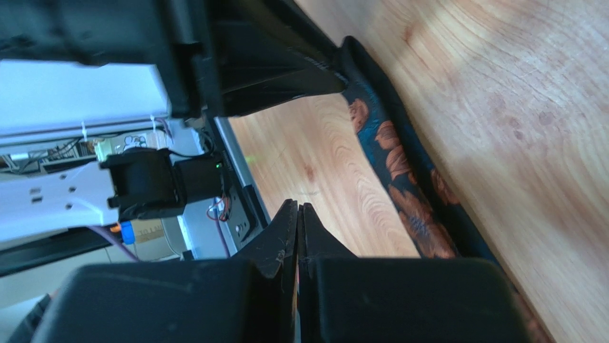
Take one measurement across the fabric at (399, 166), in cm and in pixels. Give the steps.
Real span ≈ 2.9 cm
Opposite edges: (379, 178), (425, 151)
Apparent span = √((425 − 379)² + (178 − 151)²) = 53 px
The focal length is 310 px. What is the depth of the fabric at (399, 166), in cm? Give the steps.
Depth = focal length × real span / apparent span = 310 × 2.9 / 53 = 17.0 cm
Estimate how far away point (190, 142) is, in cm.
59.9
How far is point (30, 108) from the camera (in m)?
0.59
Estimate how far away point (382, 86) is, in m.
0.18
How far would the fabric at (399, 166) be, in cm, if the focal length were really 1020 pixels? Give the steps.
Depth = focal length × real span / apparent span = 1020 × 2.9 / 53 = 55.8 cm
